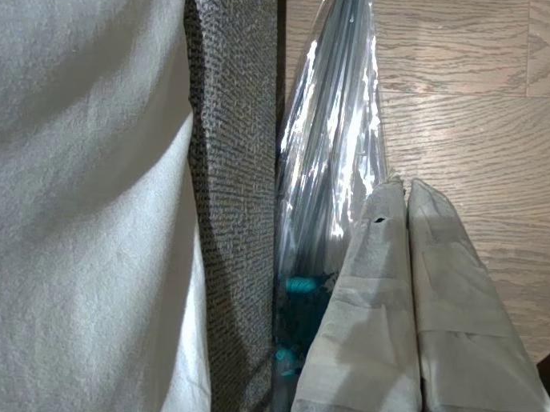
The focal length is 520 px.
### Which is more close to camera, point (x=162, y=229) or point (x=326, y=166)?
point (x=162, y=229)

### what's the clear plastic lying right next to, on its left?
It's next to the grey woven fabric edge.

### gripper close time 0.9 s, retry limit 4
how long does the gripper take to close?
0.9 s

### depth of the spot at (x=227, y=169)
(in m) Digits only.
0.306

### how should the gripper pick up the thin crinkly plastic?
Pinch a bunched fold gently, don't yank

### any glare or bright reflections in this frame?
Yes, there are bright shiny highlights on the clear plastic.

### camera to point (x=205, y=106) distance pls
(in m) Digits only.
0.275

